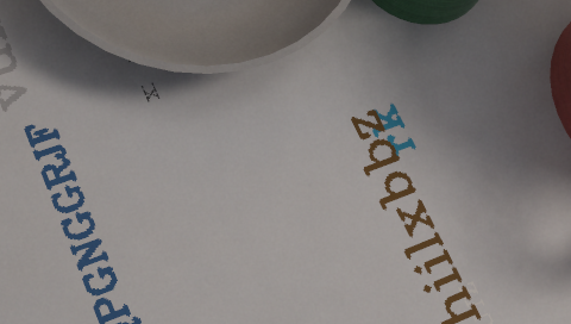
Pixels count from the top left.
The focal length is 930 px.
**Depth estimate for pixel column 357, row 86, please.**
Roughly 360 millimetres

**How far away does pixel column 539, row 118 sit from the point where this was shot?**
Roughly 375 millimetres

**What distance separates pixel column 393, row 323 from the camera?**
Roughly 331 millimetres

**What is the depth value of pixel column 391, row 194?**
Roughly 348 millimetres

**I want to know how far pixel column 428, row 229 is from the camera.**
Roughly 346 millimetres

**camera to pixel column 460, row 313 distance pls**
Roughly 338 millimetres

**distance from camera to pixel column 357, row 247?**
Roughly 337 millimetres

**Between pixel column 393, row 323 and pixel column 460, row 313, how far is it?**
Roughly 26 millimetres

